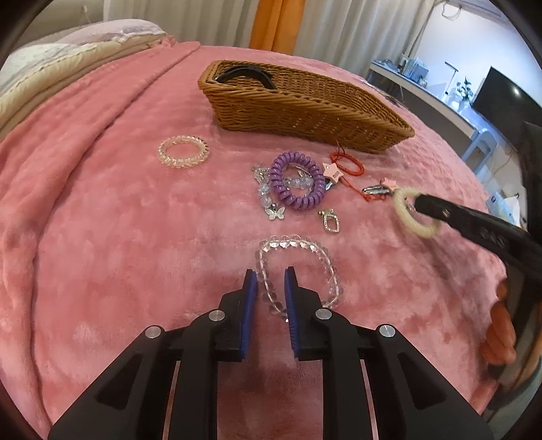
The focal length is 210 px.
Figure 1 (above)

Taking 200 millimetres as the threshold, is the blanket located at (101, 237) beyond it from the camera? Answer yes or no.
no
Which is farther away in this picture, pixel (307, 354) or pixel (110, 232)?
pixel (110, 232)
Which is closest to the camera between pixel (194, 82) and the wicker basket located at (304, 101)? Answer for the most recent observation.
the wicker basket located at (304, 101)
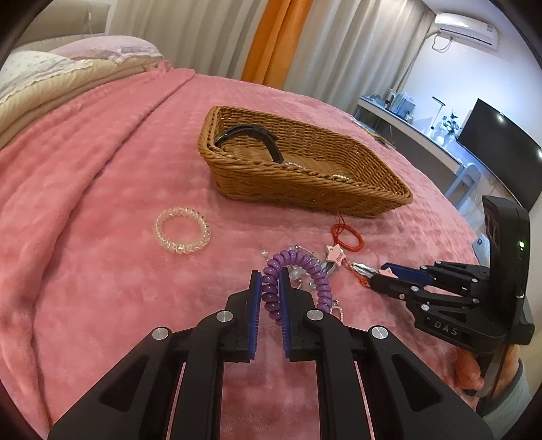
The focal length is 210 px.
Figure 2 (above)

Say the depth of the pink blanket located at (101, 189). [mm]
164 millimetres
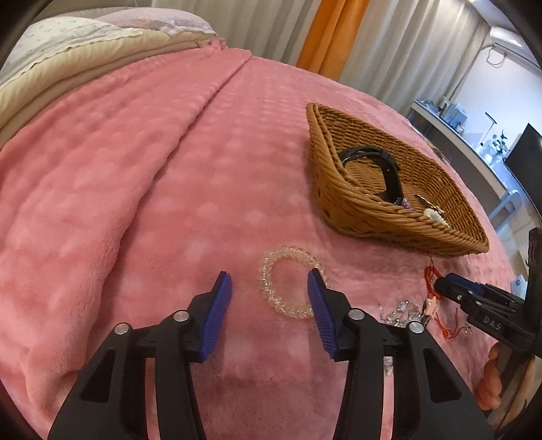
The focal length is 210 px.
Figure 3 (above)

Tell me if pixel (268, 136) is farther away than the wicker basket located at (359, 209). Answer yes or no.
yes
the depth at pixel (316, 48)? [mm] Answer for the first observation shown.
1419 millimetres
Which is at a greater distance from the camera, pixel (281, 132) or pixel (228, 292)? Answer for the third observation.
pixel (281, 132)
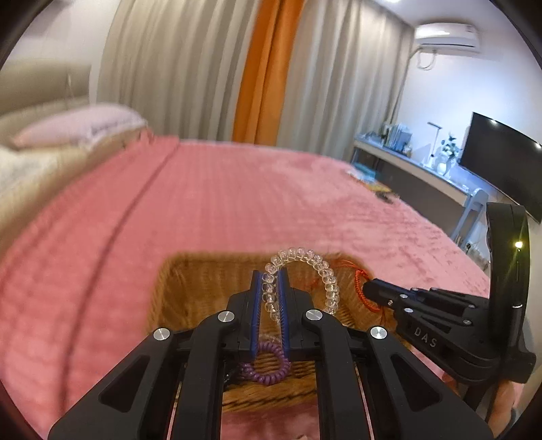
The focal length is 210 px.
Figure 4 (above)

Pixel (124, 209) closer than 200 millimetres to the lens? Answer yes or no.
no
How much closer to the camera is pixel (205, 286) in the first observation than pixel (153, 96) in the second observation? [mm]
293 millimetres
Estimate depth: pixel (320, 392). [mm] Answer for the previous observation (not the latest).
90 millimetres
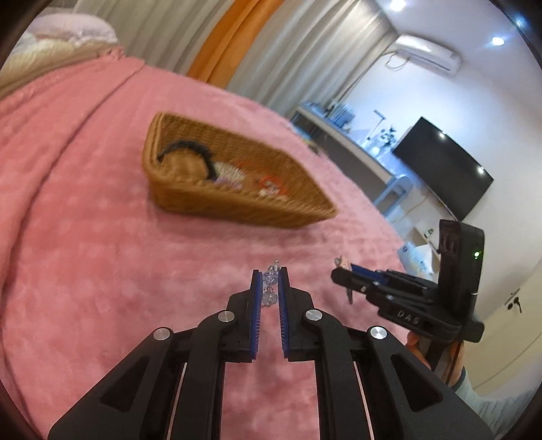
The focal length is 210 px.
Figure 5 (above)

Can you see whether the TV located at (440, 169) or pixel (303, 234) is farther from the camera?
the TV located at (440, 169)
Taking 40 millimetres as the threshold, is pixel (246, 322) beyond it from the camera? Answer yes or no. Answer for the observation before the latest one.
yes
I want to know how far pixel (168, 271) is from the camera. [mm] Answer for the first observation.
108 millimetres
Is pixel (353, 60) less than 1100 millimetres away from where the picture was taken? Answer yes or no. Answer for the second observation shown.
no
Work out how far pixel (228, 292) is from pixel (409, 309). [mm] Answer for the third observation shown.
155 millimetres
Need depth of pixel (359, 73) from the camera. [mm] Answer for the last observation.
1919 millimetres
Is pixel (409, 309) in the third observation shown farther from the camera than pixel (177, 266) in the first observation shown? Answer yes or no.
yes
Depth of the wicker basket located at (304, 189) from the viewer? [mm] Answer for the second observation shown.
206 millimetres
